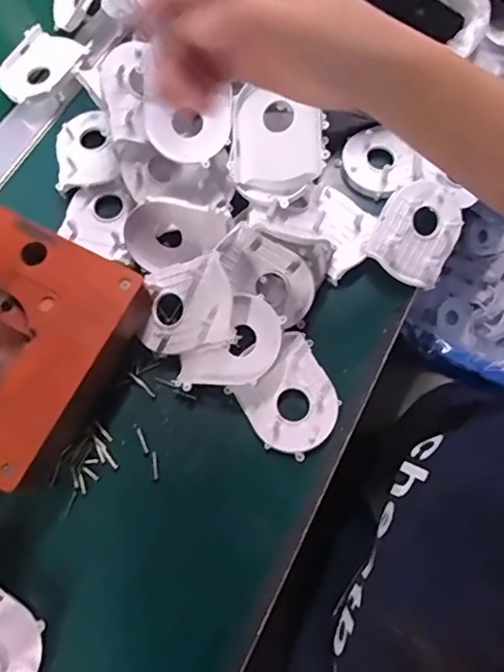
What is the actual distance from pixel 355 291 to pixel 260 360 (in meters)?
0.102

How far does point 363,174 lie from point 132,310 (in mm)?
222

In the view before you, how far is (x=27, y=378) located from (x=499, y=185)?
31.5 cm

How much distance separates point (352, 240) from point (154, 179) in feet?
0.543

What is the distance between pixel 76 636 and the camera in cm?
37.7

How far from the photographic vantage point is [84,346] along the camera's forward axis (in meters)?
0.362

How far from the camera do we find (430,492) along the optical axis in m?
0.308

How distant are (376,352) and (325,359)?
0.039m

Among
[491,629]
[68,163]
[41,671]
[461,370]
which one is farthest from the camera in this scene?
[461,370]

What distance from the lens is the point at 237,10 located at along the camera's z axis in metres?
0.221

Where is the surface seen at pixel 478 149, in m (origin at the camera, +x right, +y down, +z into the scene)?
(0.132, -0.110, 0.309)

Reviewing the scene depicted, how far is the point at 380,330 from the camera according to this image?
430 mm

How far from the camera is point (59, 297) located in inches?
14.24

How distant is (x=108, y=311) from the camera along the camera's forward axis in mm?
367

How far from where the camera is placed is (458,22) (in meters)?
0.443

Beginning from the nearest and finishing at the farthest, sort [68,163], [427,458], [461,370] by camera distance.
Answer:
1. [427,458]
2. [68,163]
3. [461,370]

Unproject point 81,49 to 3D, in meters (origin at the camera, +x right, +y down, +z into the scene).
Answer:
(-0.153, -0.256, 0.467)

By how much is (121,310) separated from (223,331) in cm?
7.3

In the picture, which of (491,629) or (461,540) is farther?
(461,540)

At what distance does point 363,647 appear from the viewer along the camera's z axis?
0.285 metres

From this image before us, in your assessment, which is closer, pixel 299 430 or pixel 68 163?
pixel 299 430

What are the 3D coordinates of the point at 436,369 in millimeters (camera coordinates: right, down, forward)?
(200, 34, 600)

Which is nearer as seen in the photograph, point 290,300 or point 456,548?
point 456,548
